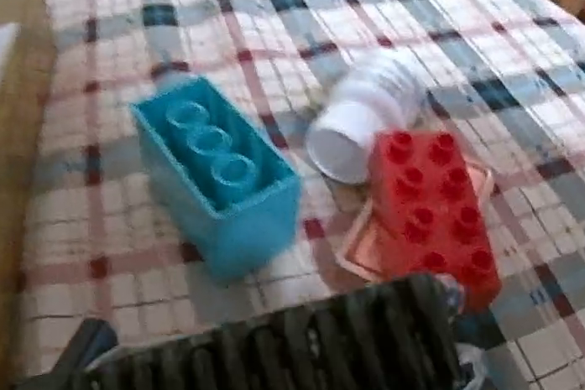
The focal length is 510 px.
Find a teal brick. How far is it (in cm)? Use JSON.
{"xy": [221, 185], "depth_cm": 15.8}
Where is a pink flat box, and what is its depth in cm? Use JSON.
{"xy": [368, 252], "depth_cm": 17.0}
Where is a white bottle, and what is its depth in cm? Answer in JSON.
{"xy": [363, 118], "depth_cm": 19.0}
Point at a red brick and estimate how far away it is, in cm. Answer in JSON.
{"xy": [430, 210], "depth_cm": 15.1}
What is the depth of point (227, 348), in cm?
8.0
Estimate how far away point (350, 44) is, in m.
0.268
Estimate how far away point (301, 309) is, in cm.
8.3
